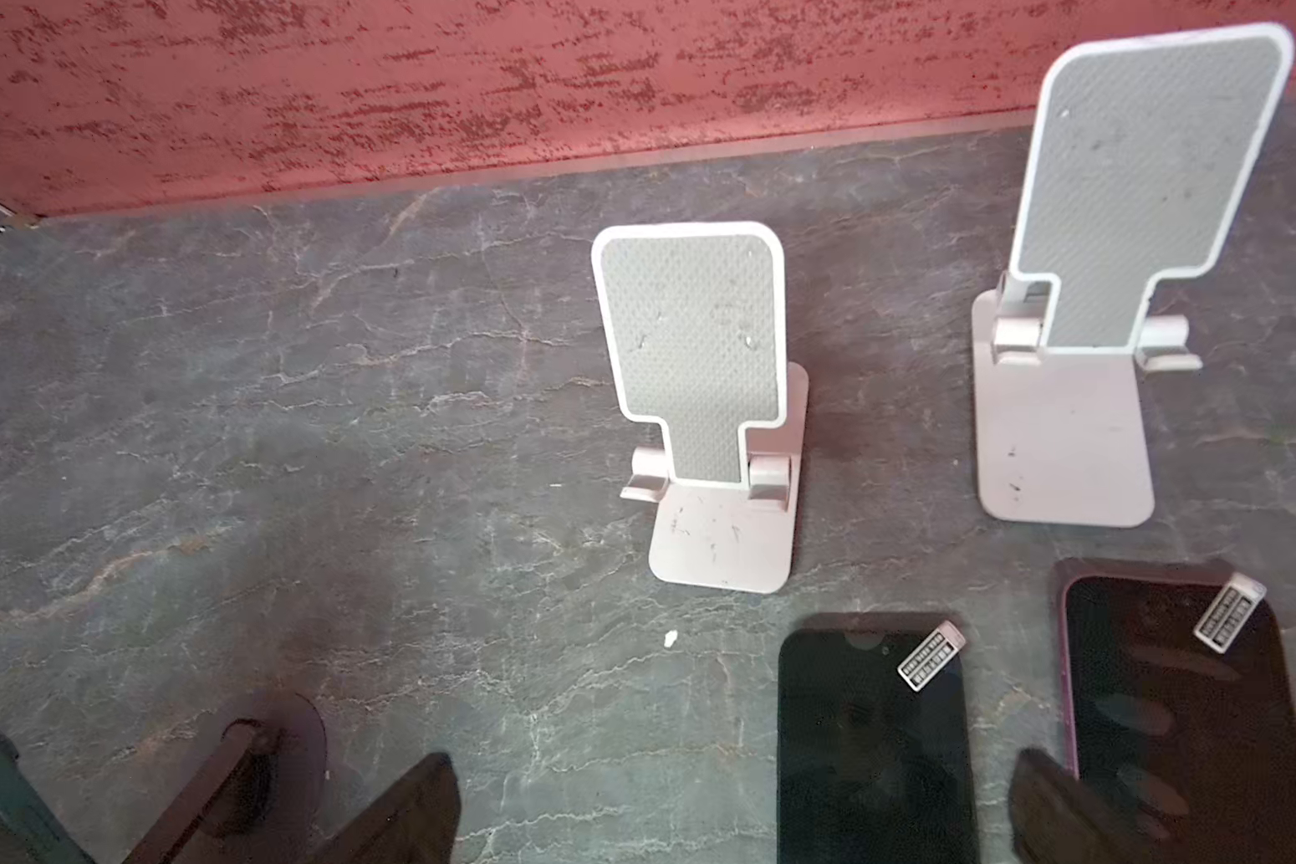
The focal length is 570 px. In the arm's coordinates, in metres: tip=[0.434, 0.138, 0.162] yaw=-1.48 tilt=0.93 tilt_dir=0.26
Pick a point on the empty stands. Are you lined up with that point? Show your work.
Empty stands: at (695, 360)
Spot straight below the gripper: (802, 766)
Offset right in the picture ≈ -0.022 m
Offset up in the picture ≈ 0.124 m
Picture right, in the arm's axes = (cos(yaw), sin(yaw)) = (cos(-1.48), sin(-1.48)) = (0.091, -0.996)
Picture up, in the arm's axes = (-sin(yaw), cos(yaw)) = (0.996, 0.091)
Move = offset right × picture right + offset up × picture up = -0.022 × (0.091, -0.996) + 0.124 × (0.996, 0.091) = (0.122, 0.033) m
Target = tip + move = (0.434, 0.138) + (0.122, 0.033) = (0.556, 0.171) m
Distance to move = √(0.122² + 0.033²) = 0.126 m
Lined up (within 0.02 m)? 0.126 ≥ 0.02, so no
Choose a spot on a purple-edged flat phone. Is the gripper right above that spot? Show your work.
Purple-edged flat phone: at (1174, 761)
Spot straight below the gripper: (802, 766)
Offset right in the picture ≈ 0.130 m
Offset up in the picture ≈ 0.000 m
Picture right, in the arm's axes = (cos(yaw), sin(yaw)) = (cos(-1.48), sin(-1.48)) = (0.091, -0.996)
Picture up, in the arm's axes = (-sin(yaw), cos(yaw)) = (0.996, 0.091)
Move = offset right × picture right + offset up × picture up = 0.130 × (0.091, -0.996) + 0.000 × (0.996, 0.091) = (0.012, -0.129) m
Target = tip + move = (0.434, 0.138) + (0.012, -0.129) = (0.446, 0.009) m
Distance to move = √(0.012² + (-0.129)²) = 0.130 m
Lined up (within 0.02 m)? 0.130 ≥ 0.02, so no
